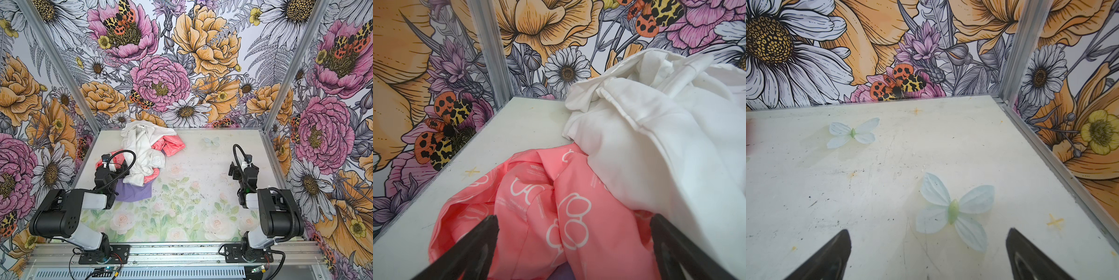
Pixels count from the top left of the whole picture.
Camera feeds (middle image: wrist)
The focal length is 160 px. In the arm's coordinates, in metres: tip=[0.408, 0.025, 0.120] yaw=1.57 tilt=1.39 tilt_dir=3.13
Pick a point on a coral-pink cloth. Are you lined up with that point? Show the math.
Coral-pink cloth: at (550, 206)
Where the gripper would land if it went straight down: (573, 249)
Gap right in the picture ≈ -0.021 m
Gap up in the picture ≈ 0.033 m
Picture right, in the arm's axes = (cos(yaw), sin(yaw)) = (cos(1.57), sin(1.57)) = (0.001, 1.000)
Picture up, in the arm's axes = (-sin(yaw), cos(yaw)) = (-1.000, 0.001)
Move = gap right × picture right + gap up × picture up = -0.021 × (0.001, 1.000) + 0.033 × (-1.000, 0.001) = (-0.033, -0.021) m
Target = tip + move = (0.408, 0.025) + (-0.033, -0.021) = (0.375, 0.004) m
Distance to move = √((-0.033)² + (-0.021)²) = 0.039 m
Lined up (within 0.02 m)? 0.039 ≥ 0.02, so no
